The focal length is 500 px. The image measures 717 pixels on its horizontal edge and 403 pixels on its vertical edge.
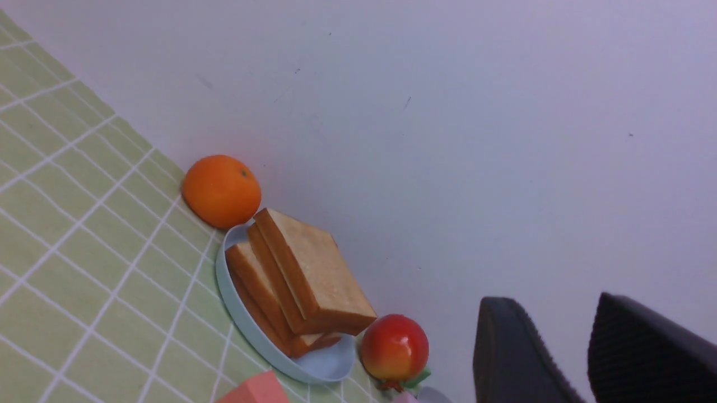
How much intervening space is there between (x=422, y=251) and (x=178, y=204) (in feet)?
0.944

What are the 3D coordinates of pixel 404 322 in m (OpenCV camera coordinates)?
(0.051, 0.136, 0.601)

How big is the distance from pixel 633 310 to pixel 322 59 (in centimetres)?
47.4

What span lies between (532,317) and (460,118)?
289 mm

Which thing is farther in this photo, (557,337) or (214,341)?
(557,337)

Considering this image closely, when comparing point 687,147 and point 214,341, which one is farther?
point 687,147

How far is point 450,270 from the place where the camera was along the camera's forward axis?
637 millimetres

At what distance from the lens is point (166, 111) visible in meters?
0.544

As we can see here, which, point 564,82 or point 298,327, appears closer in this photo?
point 298,327

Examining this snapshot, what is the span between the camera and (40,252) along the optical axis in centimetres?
33.5

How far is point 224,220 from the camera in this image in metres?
0.540

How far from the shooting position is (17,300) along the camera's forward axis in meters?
0.295

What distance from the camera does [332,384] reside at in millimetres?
521

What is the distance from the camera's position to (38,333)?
11.53 inches

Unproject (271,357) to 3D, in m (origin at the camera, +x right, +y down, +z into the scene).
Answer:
(-0.080, 0.133, 0.448)

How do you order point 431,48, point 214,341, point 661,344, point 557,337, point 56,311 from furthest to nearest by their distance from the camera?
point 557,337 → point 431,48 → point 214,341 → point 56,311 → point 661,344

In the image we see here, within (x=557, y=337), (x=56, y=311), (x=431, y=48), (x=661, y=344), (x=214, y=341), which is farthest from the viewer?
(x=557, y=337)

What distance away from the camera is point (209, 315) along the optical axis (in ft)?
1.466

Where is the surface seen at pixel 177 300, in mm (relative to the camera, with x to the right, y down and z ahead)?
(-155, 78, 426)

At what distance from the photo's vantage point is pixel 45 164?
40.2 cm

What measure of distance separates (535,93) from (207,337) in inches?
16.52

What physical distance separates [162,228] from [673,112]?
0.563m

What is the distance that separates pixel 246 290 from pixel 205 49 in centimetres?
25.0
